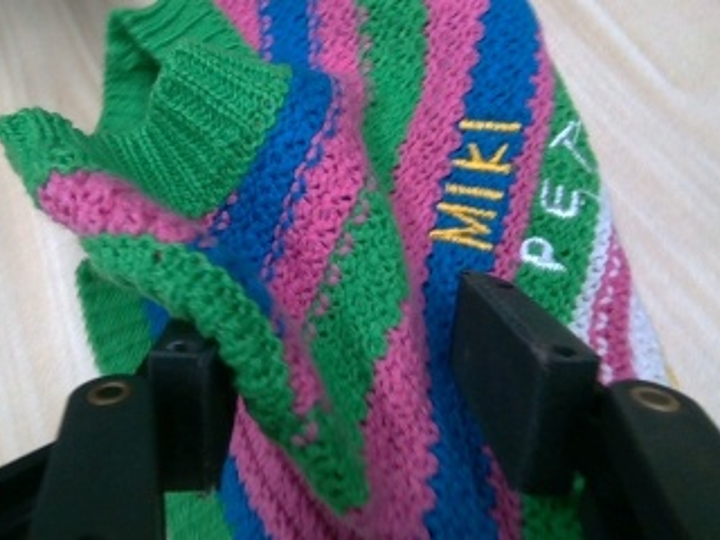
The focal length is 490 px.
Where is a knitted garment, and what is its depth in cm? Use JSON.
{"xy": [331, 156], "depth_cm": 9.9}
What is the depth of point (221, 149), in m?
0.110
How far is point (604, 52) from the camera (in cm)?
13.9
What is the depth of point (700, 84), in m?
0.132
